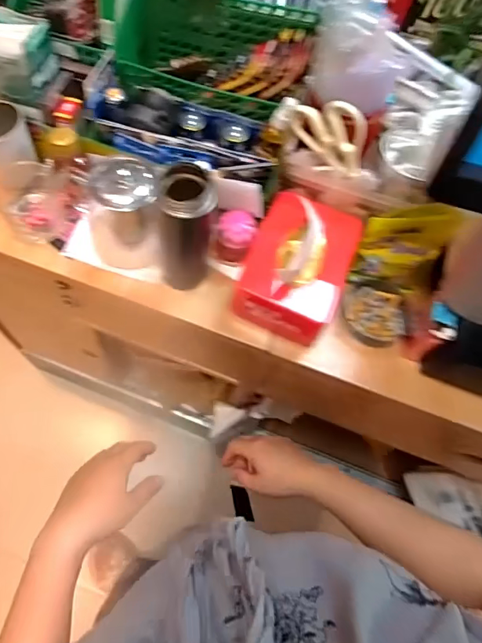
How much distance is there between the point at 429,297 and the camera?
0.58 meters

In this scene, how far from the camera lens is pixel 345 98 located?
17.70 inches

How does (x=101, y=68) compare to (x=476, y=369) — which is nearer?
(x=101, y=68)

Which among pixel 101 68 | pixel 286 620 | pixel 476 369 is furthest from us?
pixel 476 369

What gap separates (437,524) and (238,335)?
0.26 m

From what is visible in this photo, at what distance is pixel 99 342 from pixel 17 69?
780 millimetres

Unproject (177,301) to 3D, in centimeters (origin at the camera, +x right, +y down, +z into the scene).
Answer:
(-8.5, -3.5, 58.1)

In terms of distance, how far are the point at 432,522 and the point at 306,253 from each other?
0.28 meters

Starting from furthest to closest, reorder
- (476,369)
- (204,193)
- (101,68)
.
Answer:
(476,369)
(101,68)
(204,193)

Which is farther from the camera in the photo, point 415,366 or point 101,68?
point 415,366

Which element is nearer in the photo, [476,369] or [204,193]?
[204,193]

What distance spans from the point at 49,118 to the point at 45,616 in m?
0.52

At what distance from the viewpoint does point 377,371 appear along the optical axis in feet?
1.96

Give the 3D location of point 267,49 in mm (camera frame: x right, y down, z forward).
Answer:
(36, -360, 531)

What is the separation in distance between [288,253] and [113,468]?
0.30 m

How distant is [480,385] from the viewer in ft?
1.91

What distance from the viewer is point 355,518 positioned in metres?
0.53

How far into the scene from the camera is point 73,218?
59.7cm

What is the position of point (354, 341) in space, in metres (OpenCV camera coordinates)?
(0.136, 0.011, 0.599)

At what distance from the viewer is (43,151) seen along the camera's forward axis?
22.73 inches

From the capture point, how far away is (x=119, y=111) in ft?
1.73

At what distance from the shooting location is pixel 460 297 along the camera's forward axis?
543 millimetres

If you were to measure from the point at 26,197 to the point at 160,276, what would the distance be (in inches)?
9.15
